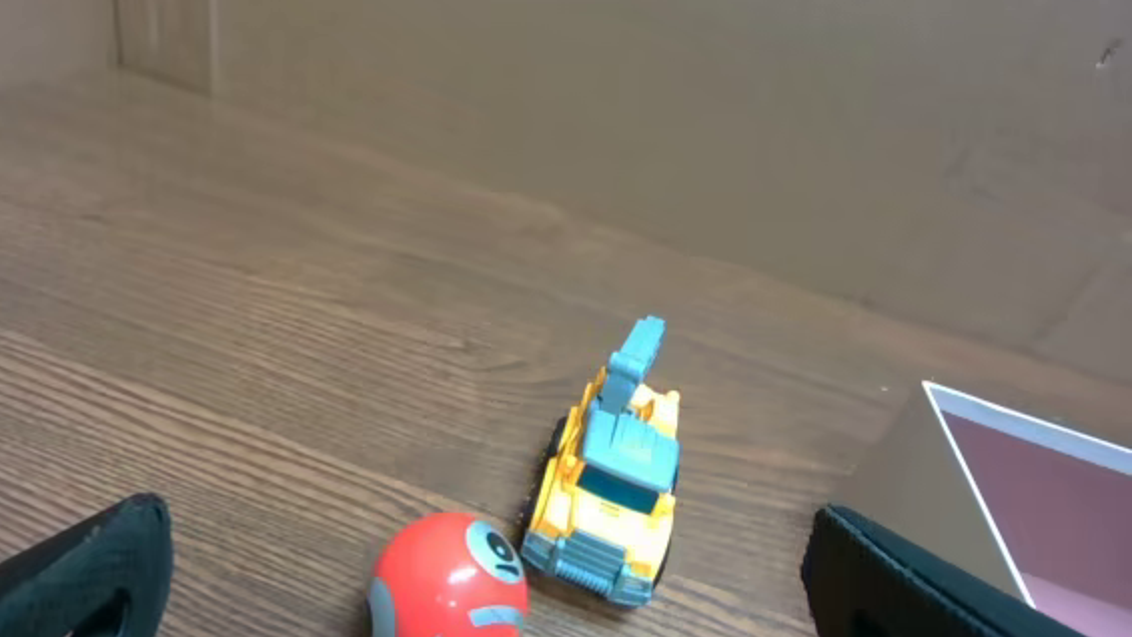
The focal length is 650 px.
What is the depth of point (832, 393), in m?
0.466
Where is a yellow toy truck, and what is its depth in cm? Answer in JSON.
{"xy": [608, 477], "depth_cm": 26.5}
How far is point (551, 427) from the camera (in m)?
0.370
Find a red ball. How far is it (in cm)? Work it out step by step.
Location: (447, 583)
Edges: (371, 584), (525, 584)
Span in pixels = 525 − 371 = 154 px
Physical span ≈ 5.3 cm
Depth = focal length × physical span ÷ span in pixels = 650 × 5.3 ÷ 154 = 22.4 cm
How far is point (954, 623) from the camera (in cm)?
6.6
